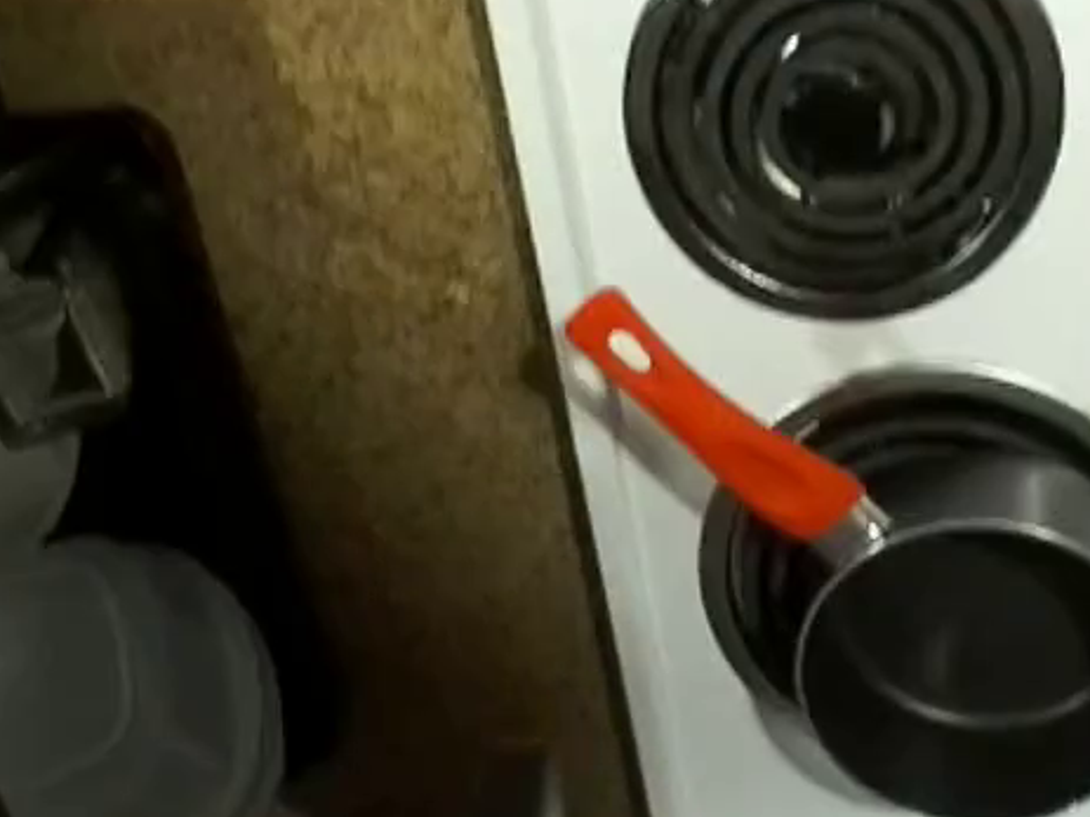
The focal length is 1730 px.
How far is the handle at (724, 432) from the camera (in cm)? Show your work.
Actual span ~ 16.9 cm
Edge pixels: (573, 313), (838, 523)
Span in pixels = sqrt((838 - 573)**2 + (523 - 313)**2) = 338 px
Depth = focal length * actual span / span in pixels = 1730 * 16.9 / 338 = 86.5 cm
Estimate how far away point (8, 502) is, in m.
0.799
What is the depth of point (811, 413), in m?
0.897
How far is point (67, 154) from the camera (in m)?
0.836
